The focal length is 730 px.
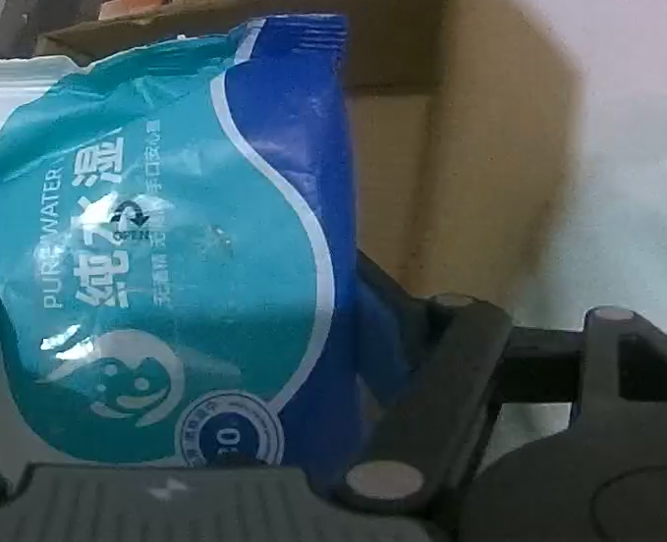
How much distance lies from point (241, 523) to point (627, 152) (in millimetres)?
268

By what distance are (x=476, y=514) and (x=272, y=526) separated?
18mm

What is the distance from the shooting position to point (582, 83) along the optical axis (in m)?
0.297

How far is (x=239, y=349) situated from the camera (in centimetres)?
11.1

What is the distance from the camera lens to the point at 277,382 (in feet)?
0.368

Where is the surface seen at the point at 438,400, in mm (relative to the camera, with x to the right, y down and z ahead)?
(12, 14, 79)

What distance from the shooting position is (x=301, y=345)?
0.368ft

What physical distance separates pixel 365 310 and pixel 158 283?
32 millimetres

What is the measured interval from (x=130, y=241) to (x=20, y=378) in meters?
0.030

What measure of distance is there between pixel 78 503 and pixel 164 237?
57 millimetres

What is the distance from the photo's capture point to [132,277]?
0.355 feet

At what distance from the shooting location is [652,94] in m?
0.280

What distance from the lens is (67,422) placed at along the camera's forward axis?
4.32 inches

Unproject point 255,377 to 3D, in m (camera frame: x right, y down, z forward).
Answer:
(-0.011, 0.016, 0.112)

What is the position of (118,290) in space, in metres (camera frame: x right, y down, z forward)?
(-0.032, 0.003, 0.108)

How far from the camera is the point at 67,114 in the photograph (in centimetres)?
11.6

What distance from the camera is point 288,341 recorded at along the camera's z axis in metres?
0.112
